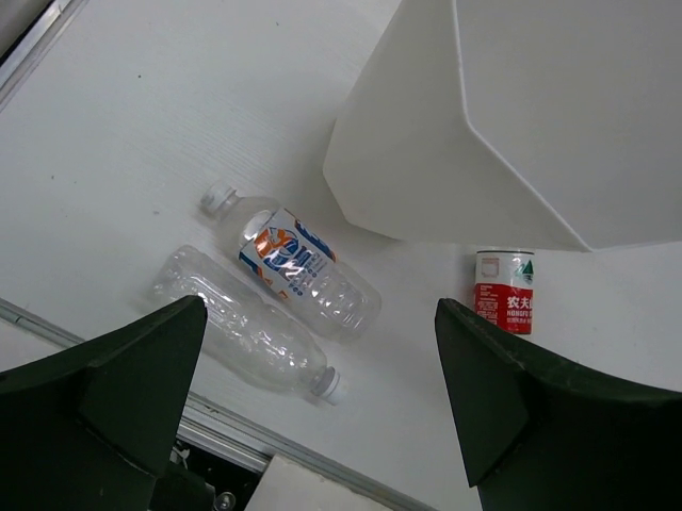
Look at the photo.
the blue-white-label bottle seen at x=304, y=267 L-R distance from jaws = 2.2 cm left
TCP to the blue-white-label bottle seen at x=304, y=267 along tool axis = 15.2 cm
